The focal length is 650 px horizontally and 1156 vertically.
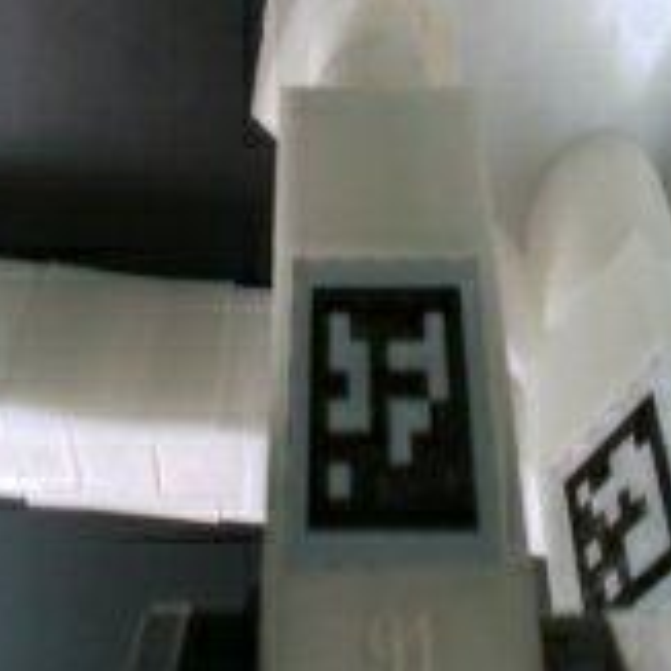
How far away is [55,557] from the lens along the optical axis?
0.23 m

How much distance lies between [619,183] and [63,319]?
0.14 m

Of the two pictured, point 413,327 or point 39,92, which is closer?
point 413,327

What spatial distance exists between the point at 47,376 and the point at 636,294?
136 mm

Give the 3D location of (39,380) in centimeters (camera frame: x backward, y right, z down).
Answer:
(-16.3, -7.3, 0.6)

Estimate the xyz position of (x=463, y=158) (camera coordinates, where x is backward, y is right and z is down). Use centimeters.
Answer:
(-8.4, 1.7, -1.3)

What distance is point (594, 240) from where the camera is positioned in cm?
14.0

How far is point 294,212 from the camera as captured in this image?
81 millimetres

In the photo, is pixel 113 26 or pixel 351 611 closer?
pixel 351 611

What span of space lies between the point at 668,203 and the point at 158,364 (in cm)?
13.1

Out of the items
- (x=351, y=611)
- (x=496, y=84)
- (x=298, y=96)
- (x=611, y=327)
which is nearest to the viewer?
(x=351, y=611)

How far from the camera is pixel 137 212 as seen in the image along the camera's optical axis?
0.17m

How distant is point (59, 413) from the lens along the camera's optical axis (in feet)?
0.53

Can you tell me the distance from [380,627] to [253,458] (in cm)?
10.2

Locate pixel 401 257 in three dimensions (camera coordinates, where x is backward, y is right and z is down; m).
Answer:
(-0.079, 0.008, -0.005)

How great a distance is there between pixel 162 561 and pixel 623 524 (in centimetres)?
16.5

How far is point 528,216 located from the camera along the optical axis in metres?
0.16

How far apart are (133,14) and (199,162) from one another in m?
0.03

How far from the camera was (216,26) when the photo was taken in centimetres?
15.0

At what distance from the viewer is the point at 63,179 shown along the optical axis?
17.0 cm

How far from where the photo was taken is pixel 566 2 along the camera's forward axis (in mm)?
143

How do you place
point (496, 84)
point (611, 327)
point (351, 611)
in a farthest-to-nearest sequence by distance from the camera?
point (496, 84), point (611, 327), point (351, 611)

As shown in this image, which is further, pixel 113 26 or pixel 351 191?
pixel 113 26
